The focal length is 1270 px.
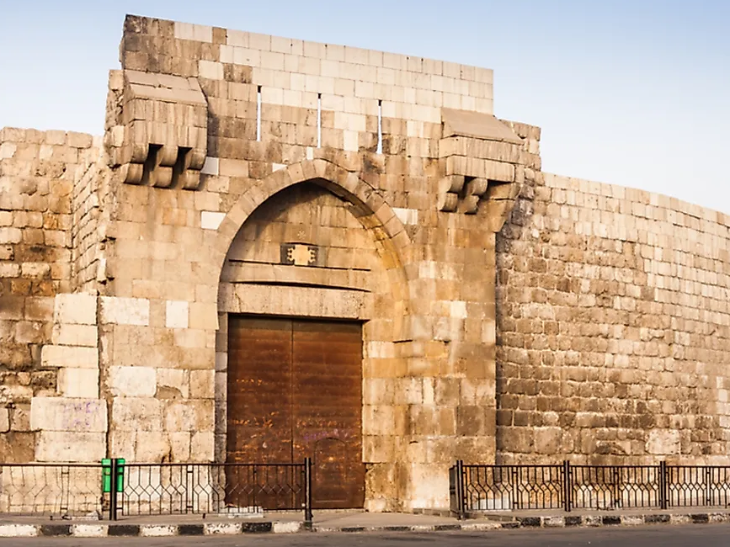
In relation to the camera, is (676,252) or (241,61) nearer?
(241,61)

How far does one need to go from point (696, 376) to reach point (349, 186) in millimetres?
8595

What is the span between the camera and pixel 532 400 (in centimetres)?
2028

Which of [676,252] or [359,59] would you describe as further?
[676,252]

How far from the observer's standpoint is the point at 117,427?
53.5 ft

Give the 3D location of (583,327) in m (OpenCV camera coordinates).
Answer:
(3.63, 0.90, 21.14)

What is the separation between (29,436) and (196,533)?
4307 mm

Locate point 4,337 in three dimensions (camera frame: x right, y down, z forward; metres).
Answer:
(-5.19, 0.93, 18.25)

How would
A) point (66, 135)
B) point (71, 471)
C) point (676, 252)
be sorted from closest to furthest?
point (71, 471) < point (66, 135) < point (676, 252)

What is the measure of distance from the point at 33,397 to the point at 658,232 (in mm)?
11540

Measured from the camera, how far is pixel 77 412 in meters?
16.3

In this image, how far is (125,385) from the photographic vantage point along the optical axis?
54.0 ft

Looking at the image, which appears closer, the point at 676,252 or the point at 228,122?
the point at 228,122

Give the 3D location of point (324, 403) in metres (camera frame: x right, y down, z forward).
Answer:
(-0.59, 1.90, 18.51)

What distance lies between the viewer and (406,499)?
18104 millimetres

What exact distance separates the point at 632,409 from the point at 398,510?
17.7 feet

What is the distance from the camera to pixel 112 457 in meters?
16.3

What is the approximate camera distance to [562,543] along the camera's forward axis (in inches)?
534

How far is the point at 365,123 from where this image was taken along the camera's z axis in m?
18.5

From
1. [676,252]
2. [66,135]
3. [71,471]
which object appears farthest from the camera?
[676,252]

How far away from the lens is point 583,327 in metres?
21.2

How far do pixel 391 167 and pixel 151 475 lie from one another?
569 centimetres

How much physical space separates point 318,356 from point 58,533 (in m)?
5.66
